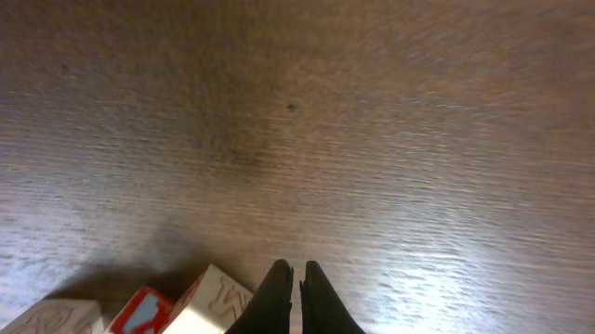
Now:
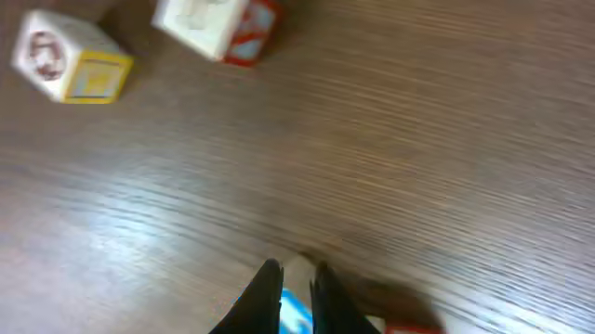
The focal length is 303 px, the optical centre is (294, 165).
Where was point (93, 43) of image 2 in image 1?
out of view
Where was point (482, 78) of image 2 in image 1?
[70, 103]
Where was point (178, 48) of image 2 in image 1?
out of view
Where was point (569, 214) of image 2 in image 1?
[178, 206]
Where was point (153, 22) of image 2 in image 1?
out of view
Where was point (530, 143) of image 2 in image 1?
[127, 153]
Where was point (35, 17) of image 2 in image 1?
out of view
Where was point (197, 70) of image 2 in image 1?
out of view
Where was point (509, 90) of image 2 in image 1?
[94, 110]
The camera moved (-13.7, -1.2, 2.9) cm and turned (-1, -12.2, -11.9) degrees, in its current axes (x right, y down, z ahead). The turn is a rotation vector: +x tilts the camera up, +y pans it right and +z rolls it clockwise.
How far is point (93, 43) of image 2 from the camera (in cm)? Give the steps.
Same point in image 1: out of view, so can't triangulate
Depth by eye ≈ 14.6 cm
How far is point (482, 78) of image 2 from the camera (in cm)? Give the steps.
Same point in image 1: (70, 103)
Lens distortion: small
Corrected for the turn = (70, 103) rotated by (1, 12.2, 11.9) degrees = (172, 71)
Parallax in x = 172 - 482 = -310 px
Pixels from centre = 172 - 294 = -122 px
Depth = (focal length · move right - pixels from centre · move ahead) / parallax = (303 · (-13.7) - (-122) · 2.9) / (-310) = (-4151.1 - (-353.8)) / (-310) = -3797.3 / (-310) = 12.2 cm
